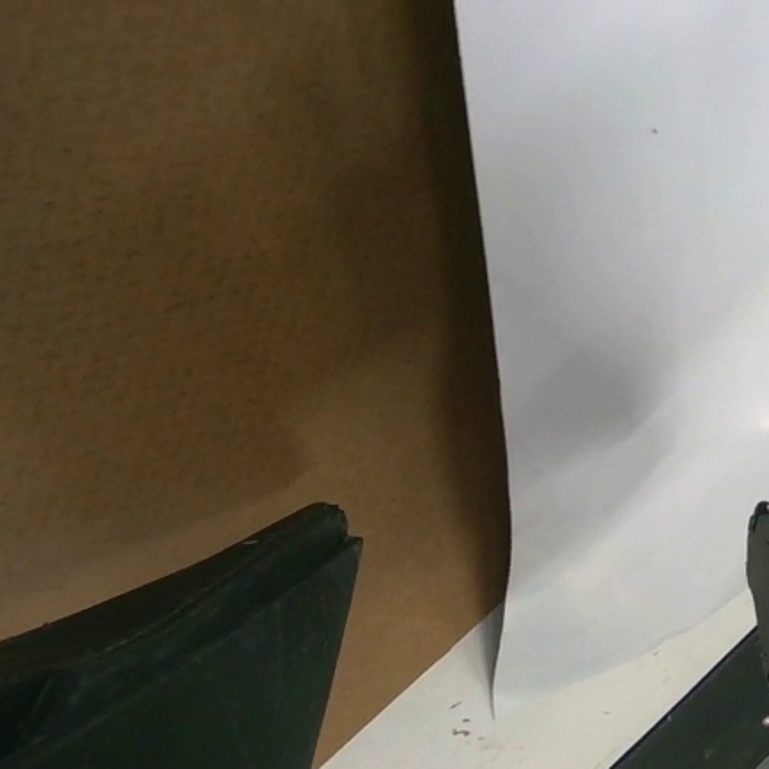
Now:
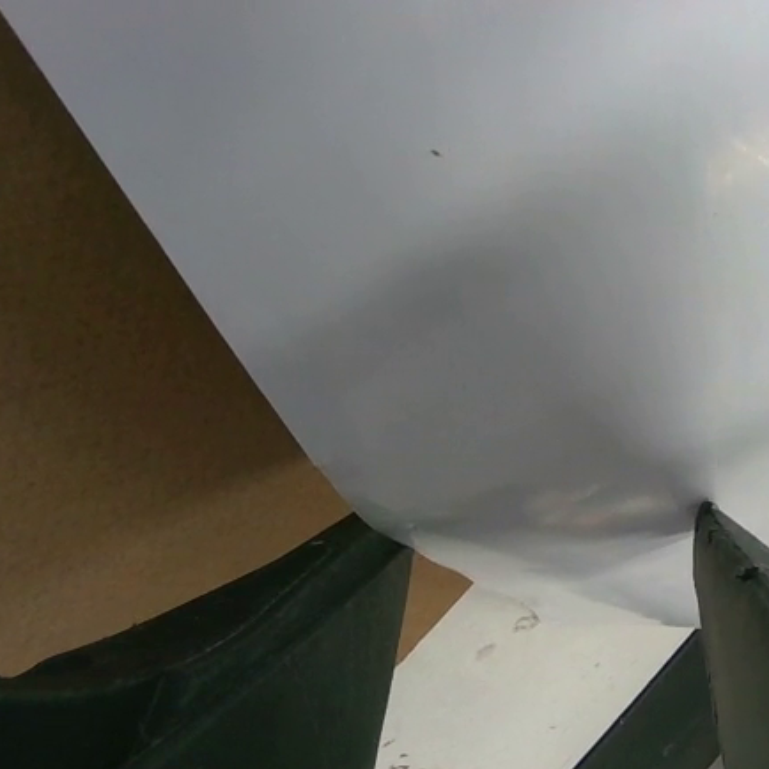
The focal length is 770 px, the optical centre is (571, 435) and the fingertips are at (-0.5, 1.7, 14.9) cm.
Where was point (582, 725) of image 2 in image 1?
[632, 715]
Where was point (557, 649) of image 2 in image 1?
[621, 634]
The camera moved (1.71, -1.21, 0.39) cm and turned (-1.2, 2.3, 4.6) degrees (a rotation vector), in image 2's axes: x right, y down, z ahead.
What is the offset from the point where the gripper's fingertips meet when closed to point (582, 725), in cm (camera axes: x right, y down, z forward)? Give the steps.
In image 1: (632, 715)
Lens distortion: small
Without the rotation = (632, 715) rotated by (1.2, -2.3, -4.6) degrees = (622, 692)
Parallax in x = 622 - 582 = 40 px
Pixels from centre = 622 - 571 = 51 px
Depth = (focal length * move right - pixels from centre * move ahead) / parallax = (770 * 1.71 - 51 * 0.39) / 40 = (1316.7 - 19.89) / 40 = 1296.81 / 40 = 32.4 cm
Right of the camera = (x - centre x) * depth / focal length = (582 - 571) * 32.4 / 770 = 0.5 cm
Down from the camera = (y - centre y) * depth / focal length = (725 - 435) * 32.4 / 770 = 12.2 cm
Offset = (right, down, depth) - fingertips = (0.5, 12.2, 32.4) - (-0.5, 1.7, 14.9) = (1.0, 10.5, 17.5) cm
Between the fingers? no
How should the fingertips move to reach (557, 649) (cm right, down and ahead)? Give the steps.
In image 1: (621, 634)
Lens distortion: small
Without the rotation = (621, 634) rotated by (1.2, -2.3, -4.6) degrees = (605, 613)
Parallax in x = 605 - 557 = 48 px
Pixels from centre = 605 - 571 = 34 px
Depth = (focal length * move right - pixels from centre * move ahead) / parallax = (770 * 1.71 - 34 * 0.39) / 48 = (1316.7 - 13.26) / 48 = 1303.44 / 48 = 27.2 cm
Right of the camera = (x - centre x) * depth / focal length = (557 - 571) * 27.2 / 770 = -0.5 cm
Down from the camera = (y - centre y) * depth / focal length = (649 - 435) * 27.2 / 770 = 7.6 cm
Offset = (right, down, depth) - fingertips = (-0.5, 7.6, 27.2) - (-0.5, 1.7, 14.9) = (0.0, 5.9, 12.3) cm
Between the fingers? no
